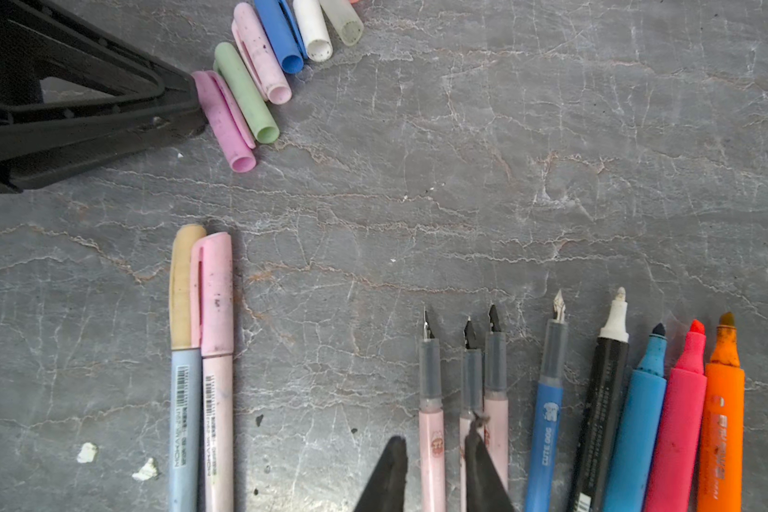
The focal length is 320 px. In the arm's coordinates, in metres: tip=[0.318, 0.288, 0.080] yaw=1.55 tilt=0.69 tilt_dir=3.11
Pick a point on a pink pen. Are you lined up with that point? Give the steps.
Pink pen: pixel (432, 417)
Spot straight below the gripper: (430, 418)
Gap right in the picture ≈ 0.001 m
Gap up in the picture ≈ 0.001 m
Picture right, in the arm's axes = (cos(yaw), sin(yaw)) = (cos(1.55), sin(1.55)) = (0.021, 1.000)
Picture up, in the arm's axes = (-sin(yaw), cos(yaw)) = (-1.000, 0.021)
Move = gap right × picture right + gap up × picture up = 0.001 × (0.021, 1.000) + 0.001 × (-1.000, 0.021) = (-0.001, 0.001) m
New position = tip + move = (0.318, 0.288) + (-0.001, 0.001) = (0.317, 0.289) m
Distance to move = √((-0.001)² + 0.001²) = 0.001 m
Lined up (within 0.02 m)? 0.001 < 0.02, so yes
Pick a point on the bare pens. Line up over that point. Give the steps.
Bare pens: pixel (548, 417)
Spot straight below the gripper: (430, 418)
Gap right in the picture ≈ 0.057 m
Gap up in the picture ≈ 0.001 m
Picture right, in the arm's axes = (cos(yaw), sin(yaw)) = (cos(1.55), sin(1.55)) = (0.021, 1.000)
Picture up, in the arm's axes = (-sin(yaw), cos(yaw)) = (-1.000, 0.021)
Move = gap right × picture right + gap up × picture up = 0.057 × (0.021, 1.000) + 0.001 × (-1.000, 0.021) = (0.000, 0.057) m
New position = tip + move = (0.318, 0.288) + (0.000, 0.057) = (0.318, 0.345) m
Distance to move = √(0.000² + 0.057²) = 0.057 m
Lined up to begin with (within 0.02 m)? 0.057 ≥ 0.02, so no
